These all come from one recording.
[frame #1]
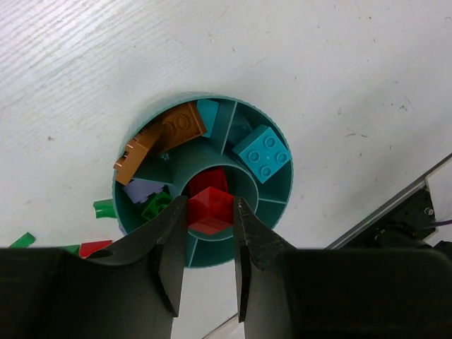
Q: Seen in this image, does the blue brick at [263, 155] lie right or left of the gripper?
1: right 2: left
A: 1
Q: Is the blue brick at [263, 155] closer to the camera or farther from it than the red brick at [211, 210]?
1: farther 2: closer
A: 1
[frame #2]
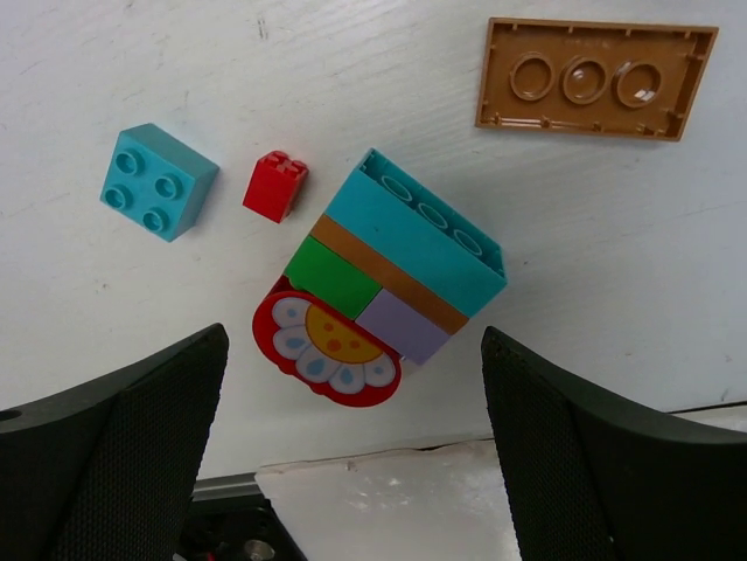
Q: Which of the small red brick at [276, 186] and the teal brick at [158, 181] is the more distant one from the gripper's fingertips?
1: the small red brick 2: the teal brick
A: 2
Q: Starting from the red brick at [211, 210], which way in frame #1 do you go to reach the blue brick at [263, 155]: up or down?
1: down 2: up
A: 2
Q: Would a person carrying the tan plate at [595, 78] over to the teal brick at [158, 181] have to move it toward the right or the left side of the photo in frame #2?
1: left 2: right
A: 1
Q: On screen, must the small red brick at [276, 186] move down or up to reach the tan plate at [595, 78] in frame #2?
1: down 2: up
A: 2
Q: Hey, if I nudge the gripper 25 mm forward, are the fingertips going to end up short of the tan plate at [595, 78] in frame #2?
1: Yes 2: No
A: 1
